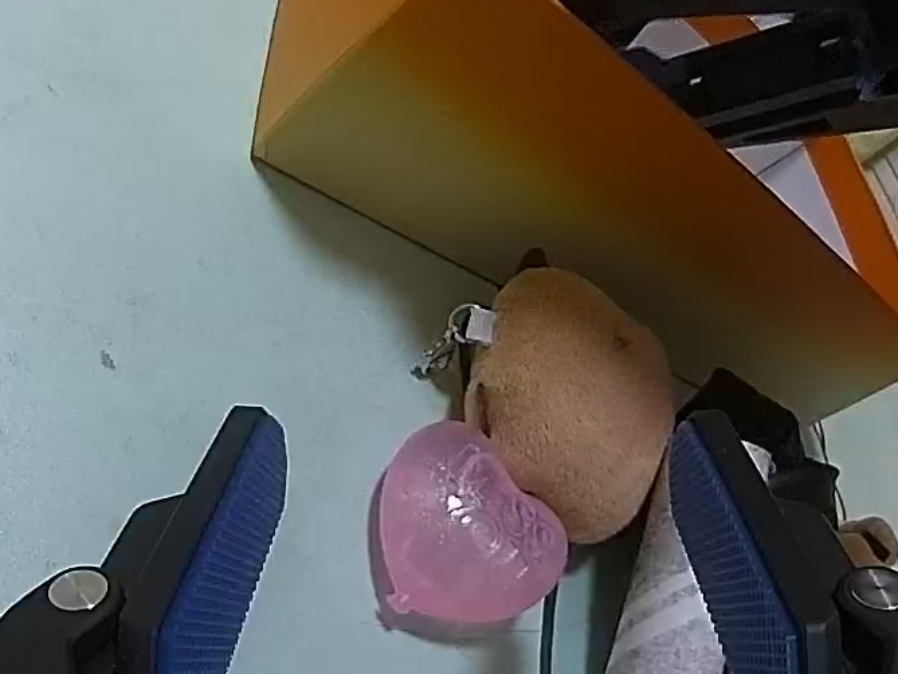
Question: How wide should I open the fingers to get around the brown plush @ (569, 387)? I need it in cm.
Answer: 4.8

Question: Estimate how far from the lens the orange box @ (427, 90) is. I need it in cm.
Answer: 15.7

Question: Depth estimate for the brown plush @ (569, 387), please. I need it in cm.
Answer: 16.3

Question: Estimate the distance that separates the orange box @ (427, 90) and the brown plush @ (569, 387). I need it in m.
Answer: 0.065

